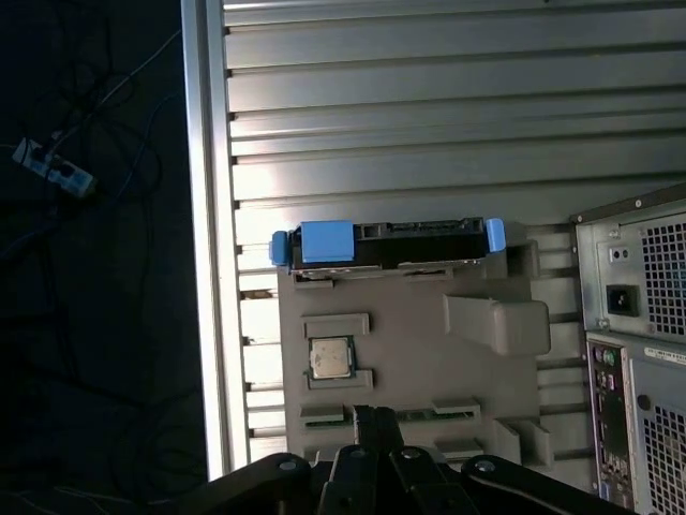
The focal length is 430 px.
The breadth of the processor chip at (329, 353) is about 3.4 cm.
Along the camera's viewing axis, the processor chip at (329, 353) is 35.5 cm out.
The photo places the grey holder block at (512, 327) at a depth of 22.6 cm.
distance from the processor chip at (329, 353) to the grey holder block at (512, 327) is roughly 16.9 cm
